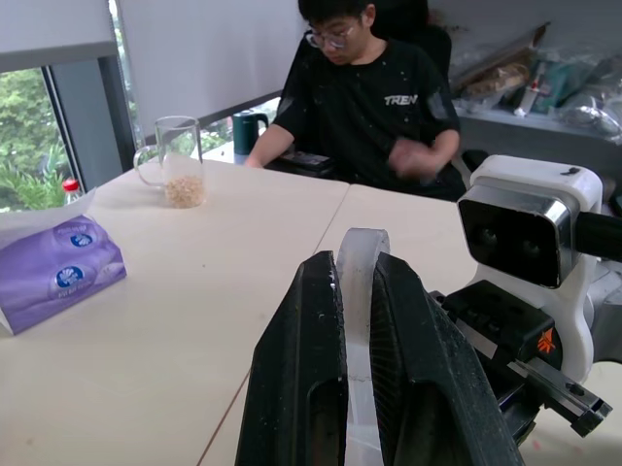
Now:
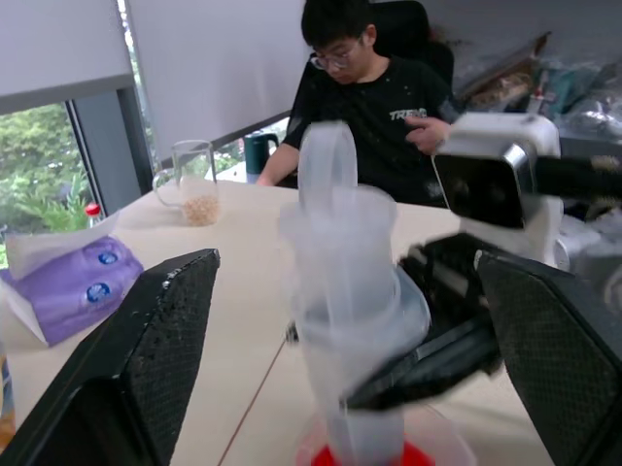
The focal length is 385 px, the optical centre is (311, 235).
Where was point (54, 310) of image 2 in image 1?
[20, 295]
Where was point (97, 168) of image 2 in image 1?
[76, 141]
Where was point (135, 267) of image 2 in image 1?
[112, 250]
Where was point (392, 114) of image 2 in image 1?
[387, 98]
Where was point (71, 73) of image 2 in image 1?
[47, 37]
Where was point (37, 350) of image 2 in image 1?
[2, 339]
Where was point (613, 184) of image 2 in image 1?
moved
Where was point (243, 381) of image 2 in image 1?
[224, 376]
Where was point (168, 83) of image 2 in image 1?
[154, 55]
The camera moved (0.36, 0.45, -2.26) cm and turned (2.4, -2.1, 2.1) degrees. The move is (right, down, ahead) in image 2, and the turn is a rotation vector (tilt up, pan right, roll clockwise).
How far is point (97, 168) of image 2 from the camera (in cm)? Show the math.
Same point in image 1: (76, 141)
Lens distortion: small
With the camera's turn undone = (76, 141) rotated by (-2.4, 2.1, -2.1) degrees = (94, 168)
Parallax in x = 94 - 97 = -3 px, too small to triangulate
Depth by eye: about 90.8 cm
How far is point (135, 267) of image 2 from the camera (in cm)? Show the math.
Same point in image 1: (112, 250)
Lens distortion: small
With the camera's turn undone = (112, 250) rotated by (-2.4, 2.1, -2.1) degrees = (130, 273)
Parallax in y = 273 - 267 = 6 px, too small to triangulate
Depth by eye: about 41.8 cm
